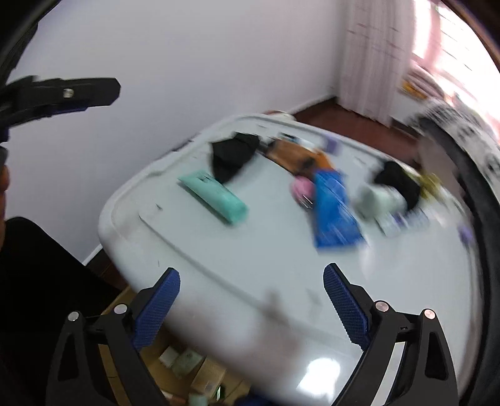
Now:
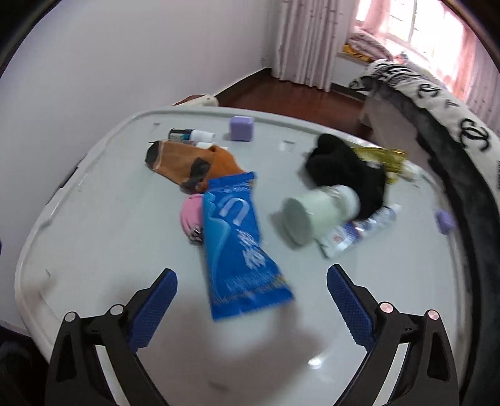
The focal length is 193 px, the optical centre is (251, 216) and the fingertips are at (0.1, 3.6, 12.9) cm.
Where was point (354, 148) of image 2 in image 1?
[404, 172]
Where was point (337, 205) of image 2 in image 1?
[392, 199]
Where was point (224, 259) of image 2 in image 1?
[329, 212]
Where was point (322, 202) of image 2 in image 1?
[384, 194]
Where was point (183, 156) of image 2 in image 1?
[295, 152]
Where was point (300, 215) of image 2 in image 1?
[371, 198]
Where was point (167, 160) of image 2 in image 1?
[282, 153]
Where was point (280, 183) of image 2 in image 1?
[355, 182]
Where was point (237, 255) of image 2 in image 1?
[336, 211]
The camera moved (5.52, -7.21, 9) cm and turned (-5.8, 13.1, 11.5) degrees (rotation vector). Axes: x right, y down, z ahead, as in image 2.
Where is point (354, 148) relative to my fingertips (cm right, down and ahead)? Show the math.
Same point in image 1: (404, 172)
Lens distortion: too large to triangulate
Depth by eye ~ 25.2 cm
Right of the camera ~ 15.7 cm
Down from the camera ~ -10.5 cm
Offset = (right, down, depth) - fingertips = (15.7, -10.5, 25.2) - (0.1, 3.6, 12.9) = (15.6, -14.1, 12.3) cm
Between the fingers? no
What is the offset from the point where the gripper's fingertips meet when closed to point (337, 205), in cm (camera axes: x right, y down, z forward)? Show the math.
Same point in image 1: (392, 199)
Lens distortion: too large to triangulate
Depth by eye ~ 15.9 cm
Right of the camera ~ 7.6 cm
Down from the camera ~ -1.0 cm
Offset = (right, down, depth) - fingertips = (7.6, -1.0, 15.9) - (0.1, 3.6, 12.9) = (7.5, -4.6, 3.0) cm
Between the fingers? no
